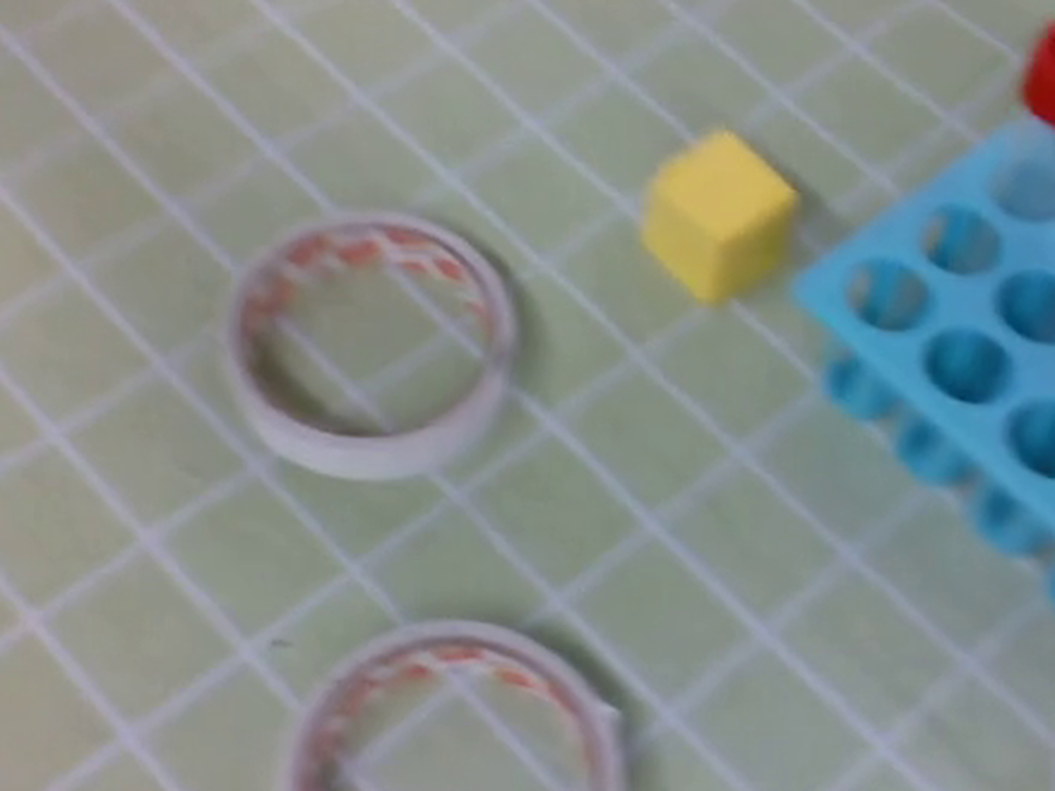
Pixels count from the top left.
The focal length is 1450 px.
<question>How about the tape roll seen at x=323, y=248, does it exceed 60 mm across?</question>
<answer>yes</answer>
